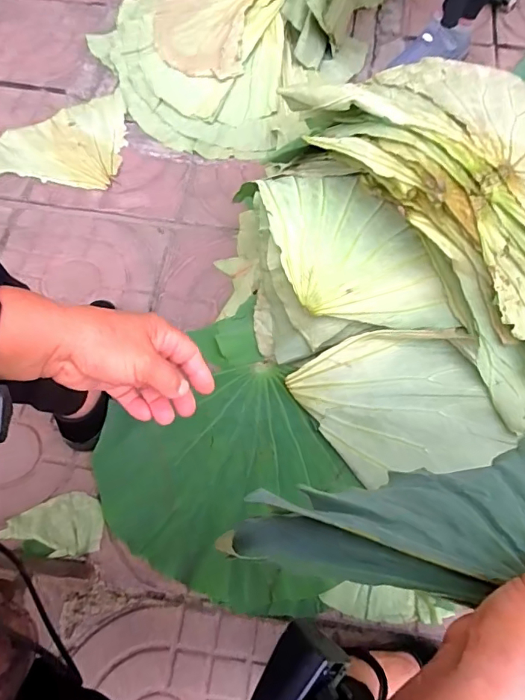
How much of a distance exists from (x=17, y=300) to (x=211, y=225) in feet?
2.102

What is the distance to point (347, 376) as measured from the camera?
69.3 centimetres

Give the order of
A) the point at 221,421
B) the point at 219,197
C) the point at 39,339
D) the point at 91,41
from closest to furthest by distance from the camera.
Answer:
the point at 39,339 → the point at 221,421 → the point at 219,197 → the point at 91,41

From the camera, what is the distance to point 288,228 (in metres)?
0.667

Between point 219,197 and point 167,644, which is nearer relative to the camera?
point 167,644

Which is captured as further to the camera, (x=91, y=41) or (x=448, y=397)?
(x=91, y=41)

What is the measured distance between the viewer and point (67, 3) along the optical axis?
46.00 inches

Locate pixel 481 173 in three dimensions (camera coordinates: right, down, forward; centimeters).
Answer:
(25.1, -20.2, 55.6)

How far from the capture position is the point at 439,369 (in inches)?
26.80

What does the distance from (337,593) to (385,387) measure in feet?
0.966

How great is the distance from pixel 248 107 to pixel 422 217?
573 millimetres

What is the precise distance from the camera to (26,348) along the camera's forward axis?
0.301 meters

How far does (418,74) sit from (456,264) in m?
0.345

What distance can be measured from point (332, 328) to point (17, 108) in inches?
32.89

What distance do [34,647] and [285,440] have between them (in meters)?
0.433

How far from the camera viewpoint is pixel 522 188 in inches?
23.36

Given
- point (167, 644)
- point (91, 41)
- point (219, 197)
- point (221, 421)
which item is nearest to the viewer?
point (167, 644)

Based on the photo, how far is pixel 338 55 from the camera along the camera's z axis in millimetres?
1073

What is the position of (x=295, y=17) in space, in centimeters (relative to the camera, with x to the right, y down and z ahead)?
(6.7, -67.8, 99.5)

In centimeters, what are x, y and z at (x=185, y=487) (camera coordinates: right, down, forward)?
(-11.4, 20.4, 70.5)

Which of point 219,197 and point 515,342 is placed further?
point 219,197

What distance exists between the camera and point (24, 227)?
34.90 inches

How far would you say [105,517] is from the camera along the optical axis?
68.5cm
